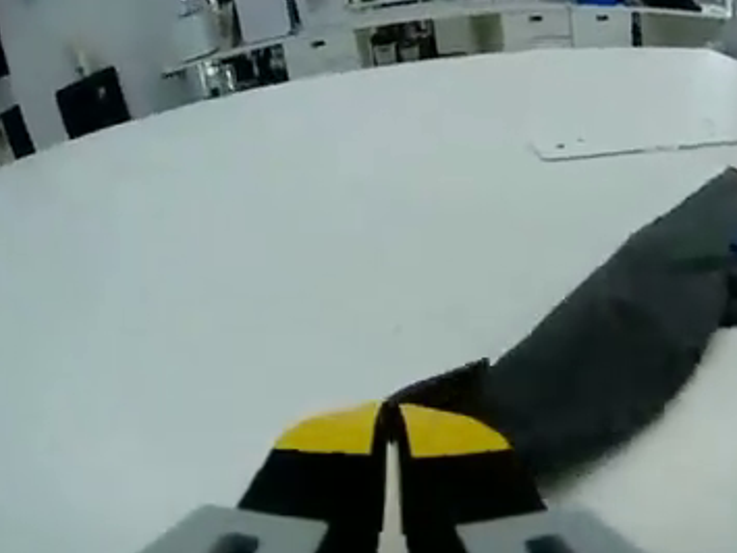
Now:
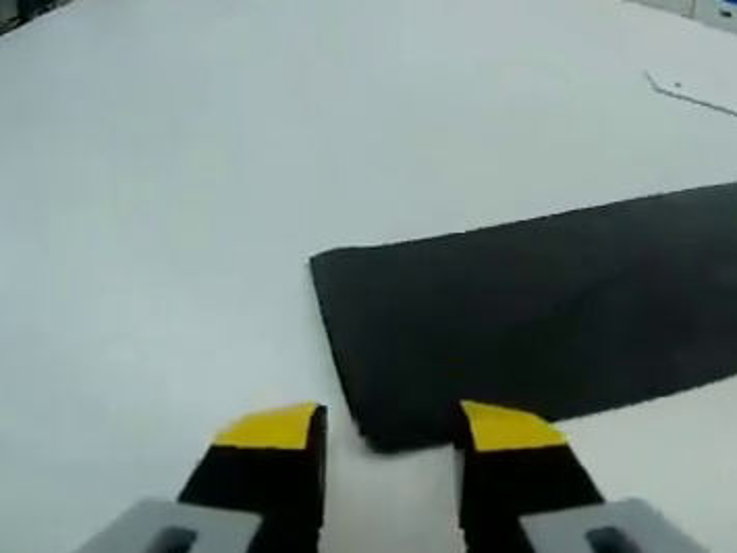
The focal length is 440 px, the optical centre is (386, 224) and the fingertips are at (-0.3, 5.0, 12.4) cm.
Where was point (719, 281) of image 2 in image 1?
[621, 348]
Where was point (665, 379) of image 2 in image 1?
[595, 442]
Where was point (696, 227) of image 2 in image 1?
[589, 305]
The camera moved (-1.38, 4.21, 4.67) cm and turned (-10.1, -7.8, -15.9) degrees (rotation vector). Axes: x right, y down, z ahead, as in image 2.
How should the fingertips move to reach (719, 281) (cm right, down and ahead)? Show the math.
Match in image 1: (621, 348)
Lens distortion: too large to triangulate
Depth: about 16.5 cm
Right of the camera: about 16.0 cm
Down from the camera: about 2.7 cm
Offset = (right, down, depth) - fingertips = (16.0, 2.7, 16.5) - (-0.3, 5.0, 12.4) = (16.3, -2.3, 4.1) cm
Between the fingers? no
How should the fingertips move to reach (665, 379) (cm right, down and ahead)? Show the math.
Match in image 1: (595, 442)
Lens distortion: too large to triangulate
Depth: about 13.4 cm
Right of the camera: about 10.5 cm
Down from the camera: about 5.8 cm
Offset = (right, down, depth) - fingertips = (10.5, 5.8, 13.4) - (-0.3, 5.0, 12.4) = (10.8, 0.8, 1.0) cm
Between the fingers? no
